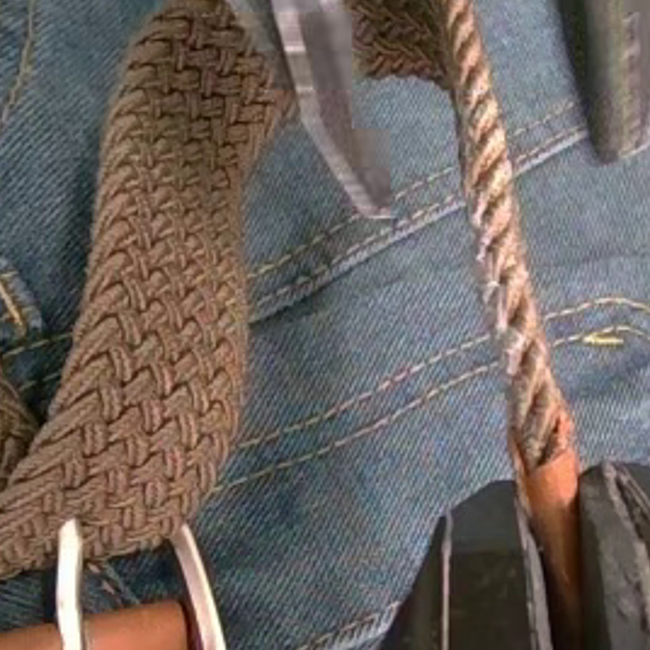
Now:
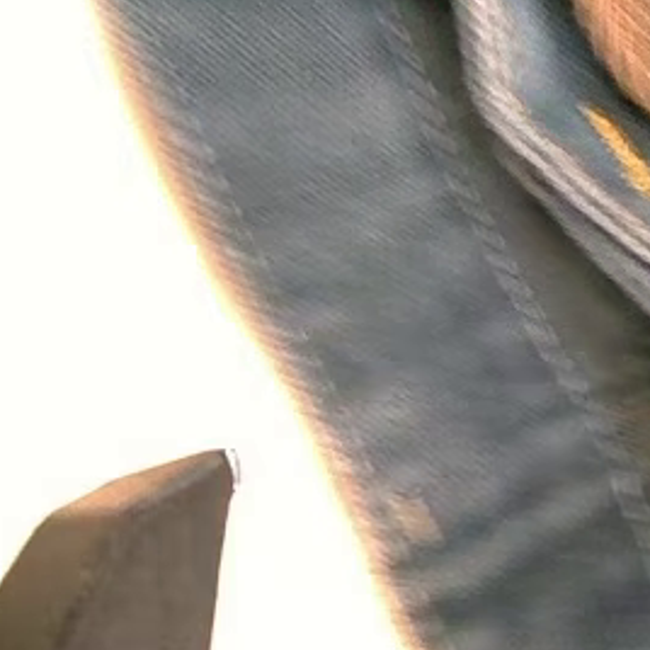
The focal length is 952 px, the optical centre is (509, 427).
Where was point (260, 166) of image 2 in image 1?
out of view
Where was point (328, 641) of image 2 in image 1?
out of view
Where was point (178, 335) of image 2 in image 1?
out of view
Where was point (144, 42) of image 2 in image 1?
out of view
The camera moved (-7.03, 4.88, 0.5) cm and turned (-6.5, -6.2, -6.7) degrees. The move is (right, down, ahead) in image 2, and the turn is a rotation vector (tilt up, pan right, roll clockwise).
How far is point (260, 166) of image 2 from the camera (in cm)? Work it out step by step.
In image 1: out of view, so can't triangulate
Estimated depth ≈ 15.2 cm
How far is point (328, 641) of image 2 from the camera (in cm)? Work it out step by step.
In image 1: out of view, so can't triangulate
Estimated depth ≈ 13.8 cm
